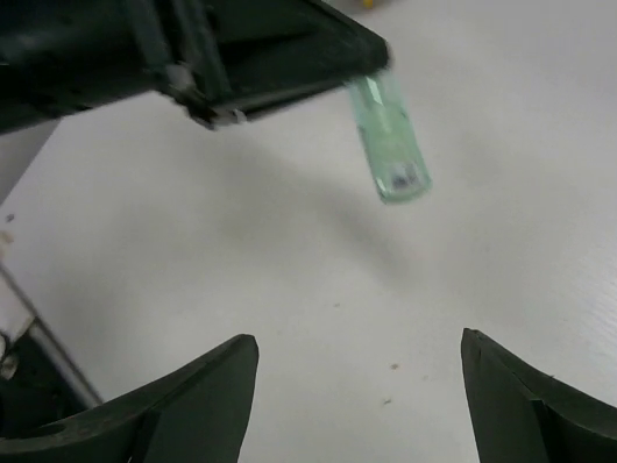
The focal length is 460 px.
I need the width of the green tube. 27 mm
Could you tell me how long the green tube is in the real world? 63 mm
